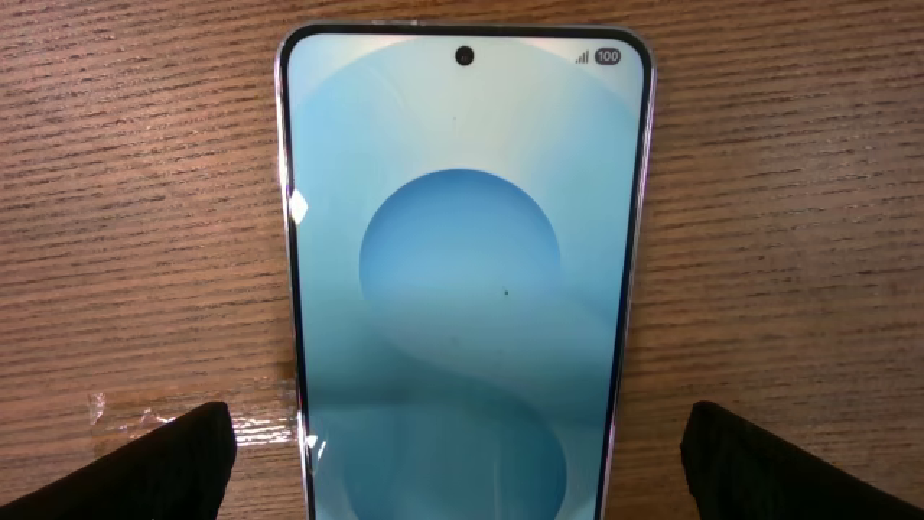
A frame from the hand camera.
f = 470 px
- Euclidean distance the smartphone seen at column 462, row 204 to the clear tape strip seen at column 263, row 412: 7.0 cm.
